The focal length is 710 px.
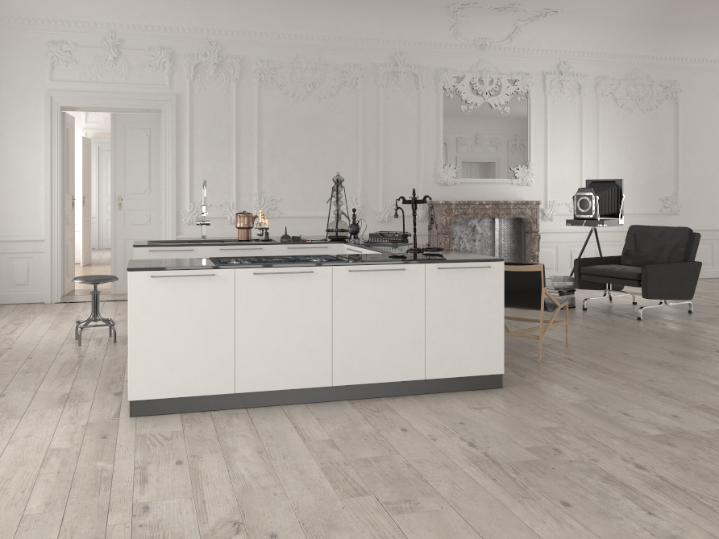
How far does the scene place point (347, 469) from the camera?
3.53 meters

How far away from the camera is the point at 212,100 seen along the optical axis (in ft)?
29.6

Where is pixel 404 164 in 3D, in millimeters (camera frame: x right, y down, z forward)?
(624, -1459, 9857)

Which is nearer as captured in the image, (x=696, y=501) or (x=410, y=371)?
(x=696, y=501)

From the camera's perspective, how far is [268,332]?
4.47 m

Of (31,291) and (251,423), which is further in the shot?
(31,291)

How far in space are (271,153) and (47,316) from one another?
11.2ft

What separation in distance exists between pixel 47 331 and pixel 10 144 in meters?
2.84

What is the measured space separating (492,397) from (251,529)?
2.27 meters

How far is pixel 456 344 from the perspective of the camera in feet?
15.9

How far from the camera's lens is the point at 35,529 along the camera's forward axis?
9.46ft

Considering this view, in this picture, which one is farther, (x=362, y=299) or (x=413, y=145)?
(x=413, y=145)

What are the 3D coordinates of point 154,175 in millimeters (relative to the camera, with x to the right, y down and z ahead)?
(-2762, -1265, 9446)

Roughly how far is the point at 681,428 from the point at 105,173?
51.4ft

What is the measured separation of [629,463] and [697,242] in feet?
17.1

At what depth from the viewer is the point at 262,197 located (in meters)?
9.30

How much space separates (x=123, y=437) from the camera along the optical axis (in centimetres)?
394

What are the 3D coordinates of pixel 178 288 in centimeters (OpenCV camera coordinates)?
(-109, 11, 428)

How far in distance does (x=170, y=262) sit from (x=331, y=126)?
5360mm

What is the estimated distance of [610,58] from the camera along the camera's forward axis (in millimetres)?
10625

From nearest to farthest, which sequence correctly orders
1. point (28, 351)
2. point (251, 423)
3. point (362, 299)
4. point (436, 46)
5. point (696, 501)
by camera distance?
point (696, 501), point (251, 423), point (362, 299), point (28, 351), point (436, 46)

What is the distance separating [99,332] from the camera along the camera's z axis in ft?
22.5

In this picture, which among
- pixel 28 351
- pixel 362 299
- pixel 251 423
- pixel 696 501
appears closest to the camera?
pixel 696 501
